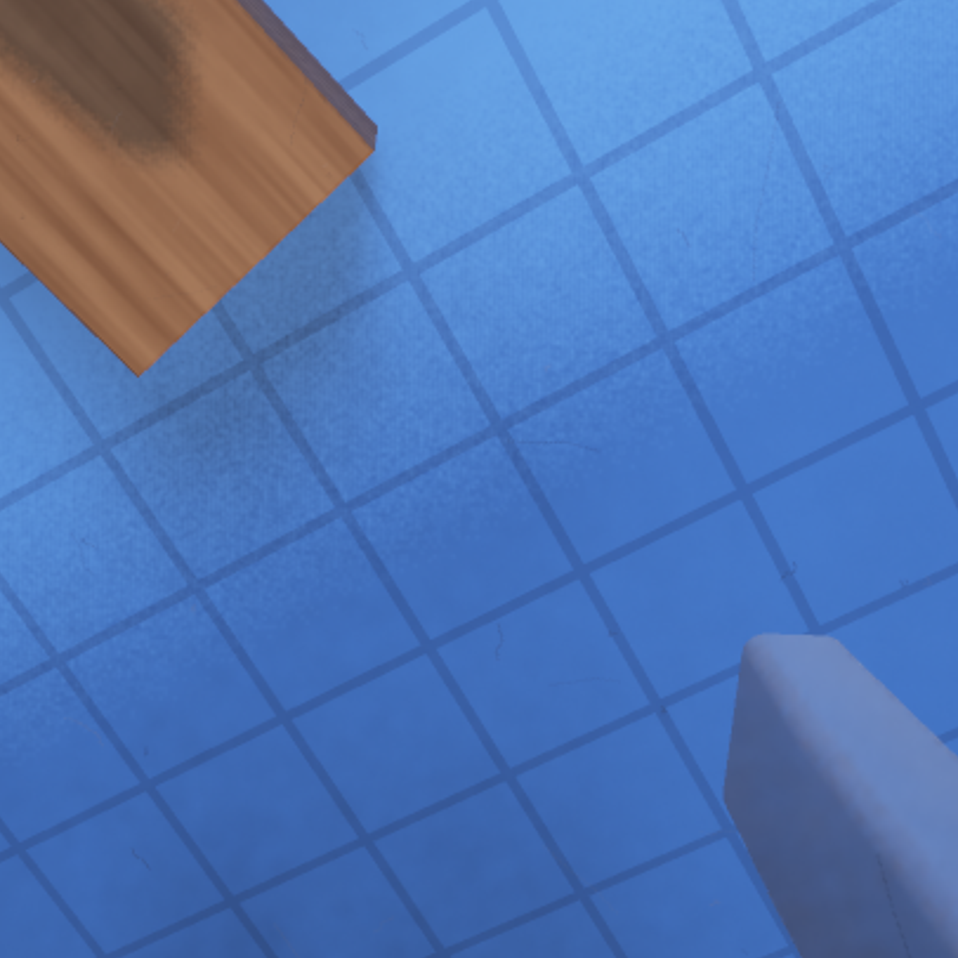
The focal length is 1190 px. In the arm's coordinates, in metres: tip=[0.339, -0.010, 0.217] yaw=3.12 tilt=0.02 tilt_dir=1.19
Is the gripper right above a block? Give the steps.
Block: at (50, 69)
Spot straight below the gripper: (329, 345)
Error right in the image: about -0.040 m
Error up in the image: about 0.056 m
Image right, in the arm's axes = (cos(yaw), sin(yaw)) = (cos(3.12), sin(3.12)) = (-1.000, 0.022)
Image up, in the arm's axes = (-sin(yaw), cos(yaw)) = (-0.022, -1.000)
Move = error right * image right + error up * image up = -0.040 * (-1.000, 0.022) + 0.056 * (-0.022, -1.000) = (0.039, -0.057) m
Target = tip + move = (0.339, -0.010) + (0.039, -0.057) = (0.378, -0.067) m
Distance to move = sqrt(0.039^2 + (-0.057)^2) = 0.069 m
Lined up (within 0.02 m)? 0.069 >= 0.02, so no
